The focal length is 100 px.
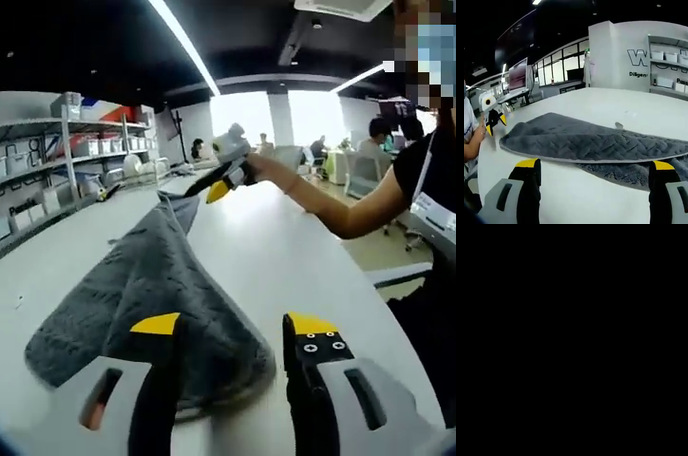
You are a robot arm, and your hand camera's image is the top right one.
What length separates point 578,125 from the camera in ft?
1.081

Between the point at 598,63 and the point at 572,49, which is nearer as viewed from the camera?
the point at 598,63

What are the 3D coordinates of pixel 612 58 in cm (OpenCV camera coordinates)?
(89.1, -143.0, 220.2)

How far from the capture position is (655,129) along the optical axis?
23.9 cm

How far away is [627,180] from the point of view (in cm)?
12.3

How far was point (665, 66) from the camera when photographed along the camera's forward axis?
1413 millimetres

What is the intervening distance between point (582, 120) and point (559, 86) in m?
2.105

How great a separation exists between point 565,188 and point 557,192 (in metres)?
0.016

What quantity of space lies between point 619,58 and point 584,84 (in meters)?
1.252

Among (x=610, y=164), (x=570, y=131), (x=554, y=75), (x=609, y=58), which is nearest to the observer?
(x=610, y=164)

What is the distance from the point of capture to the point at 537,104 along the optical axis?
2.367 ft

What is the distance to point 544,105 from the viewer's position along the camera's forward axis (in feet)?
2.215

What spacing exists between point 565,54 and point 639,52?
326.1cm

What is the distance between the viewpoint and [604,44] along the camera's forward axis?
7.028ft

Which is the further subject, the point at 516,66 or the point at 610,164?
the point at 516,66

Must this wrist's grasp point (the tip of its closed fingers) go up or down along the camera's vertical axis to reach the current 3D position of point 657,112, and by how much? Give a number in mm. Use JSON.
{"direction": "up", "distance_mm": 65}

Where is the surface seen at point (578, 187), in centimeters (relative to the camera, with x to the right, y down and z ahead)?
(-0.2, 13.0, 13.4)

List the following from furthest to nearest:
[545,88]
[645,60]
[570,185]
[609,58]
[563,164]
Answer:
1. [545,88]
2. [609,58]
3. [645,60]
4. [563,164]
5. [570,185]

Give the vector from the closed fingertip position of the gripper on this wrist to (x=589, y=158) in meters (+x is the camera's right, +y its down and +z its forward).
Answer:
(-0.007, 0.029, 0.057)

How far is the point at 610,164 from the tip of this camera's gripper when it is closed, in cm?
6.6

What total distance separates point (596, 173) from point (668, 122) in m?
0.341

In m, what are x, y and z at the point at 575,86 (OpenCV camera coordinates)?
(-0.018, -0.700, 2.667)

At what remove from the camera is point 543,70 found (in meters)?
5.442

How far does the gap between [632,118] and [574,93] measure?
68.0cm

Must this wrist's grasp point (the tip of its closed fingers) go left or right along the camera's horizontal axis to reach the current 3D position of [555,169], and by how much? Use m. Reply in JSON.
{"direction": "left", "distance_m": 0.080}

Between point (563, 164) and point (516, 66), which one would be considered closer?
point (563, 164)

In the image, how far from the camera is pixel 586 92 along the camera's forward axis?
3.094ft
